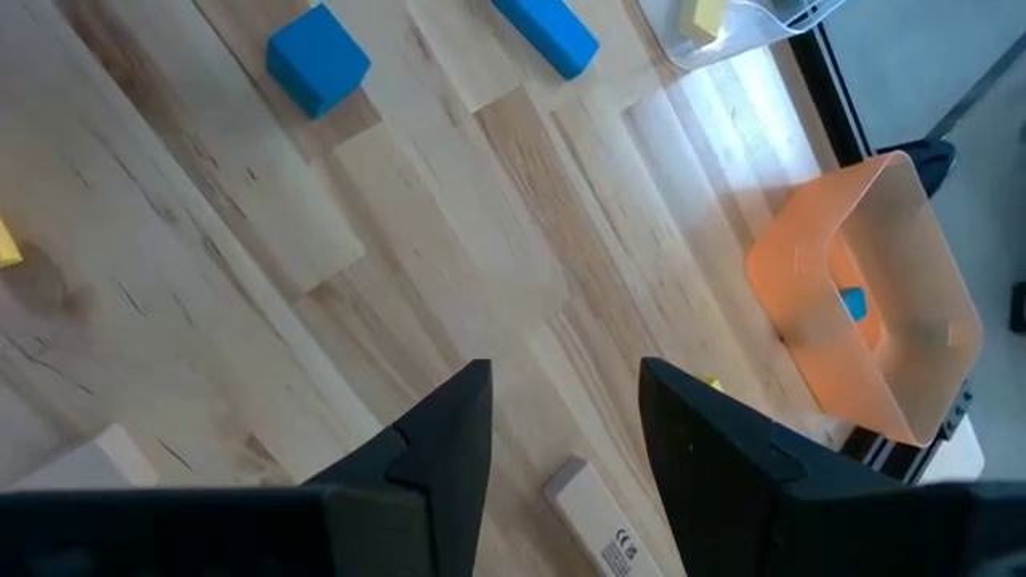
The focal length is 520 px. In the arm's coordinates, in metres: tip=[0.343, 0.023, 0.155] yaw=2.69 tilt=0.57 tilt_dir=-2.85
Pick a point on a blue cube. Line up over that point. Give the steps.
Blue cube: at (318, 63)
Where the gripper would land: (401, 331)
Gap right in the picture ≈ -0.042 m
Gap up in the picture ≈ 0.115 m
Picture right, in the arm's axes = (cos(yaw), sin(yaw)) = (cos(2.69), sin(2.69)) = (-0.900, 0.436)
Picture up, in the arm's axes = (-sin(yaw), cos(yaw)) = (-0.436, -0.900)
Move = gap right × picture right + gap up × picture up = -0.042 × (-0.900, 0.436) + 0.115 × (-0.436, -0.900) = (-0.012, -0.122) m
New position = tip + move = (0.343, 0.023) + (-0.012, -0.122) = (0.331, -0.099) m
Length of the move = √((-0.012)² + (-0.122)²) = 0.123 m
Lined up before the move (within 0.02 m)? 0.123 ≥ 0.02, so no
